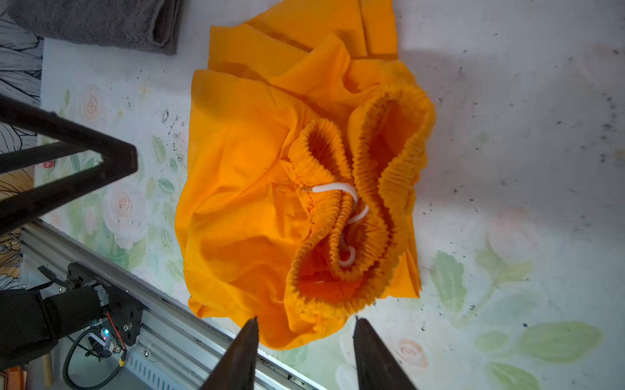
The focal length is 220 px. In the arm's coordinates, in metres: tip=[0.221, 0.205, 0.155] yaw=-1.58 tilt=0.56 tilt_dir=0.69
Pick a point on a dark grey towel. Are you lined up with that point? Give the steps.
Dark grey towel: at (137, 25)
Where the gripper would land: (329, 291)
Offset right in the image: about -0.265 m
Offset up in the image: about 0.255 m
Image right, in the arm's axes = (cos(yaw), sin(yaw)) = (cos(-1.58), sin(-1.58)) = (-0.009, -1.000)
Image up, in the arm's axes = (-sin(yaw), cos(yaw)) = (1.000, -0.009)
Move = offset right * image right + offset up * image up = -0.265 * (-0.009, -1.000) + 0.255 * (1.000, -0.009) = (0.257, 0.263) m
Target = tip + move = (0.221, 0.205) + (0.257, 0.263) = (0.478, 0.468) m
Distance to move = sqrt(0.257^2 + 0.263^2) = 0.368 m
Lined up (within 0.02 m)? 0.368 >= 0.02, so no
